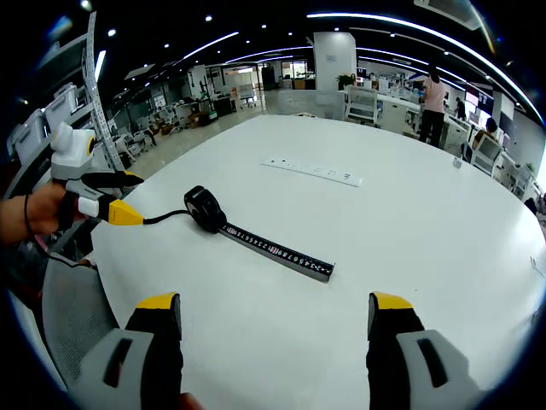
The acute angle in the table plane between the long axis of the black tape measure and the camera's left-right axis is 31 deg.
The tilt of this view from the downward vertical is 49 deg.
